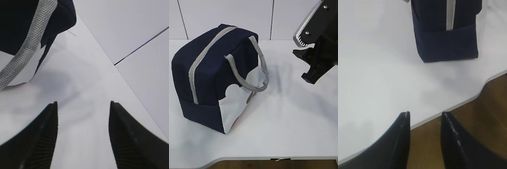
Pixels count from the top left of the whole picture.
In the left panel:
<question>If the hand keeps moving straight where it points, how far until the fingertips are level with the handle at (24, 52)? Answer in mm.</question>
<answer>Approximately 84 mm.</answer>
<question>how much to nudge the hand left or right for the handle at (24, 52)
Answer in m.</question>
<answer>Left by 0.062 m.</answer>
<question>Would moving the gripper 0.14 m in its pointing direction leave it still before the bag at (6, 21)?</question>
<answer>No.</answer>
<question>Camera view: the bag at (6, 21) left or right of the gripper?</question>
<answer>Left.</answer>
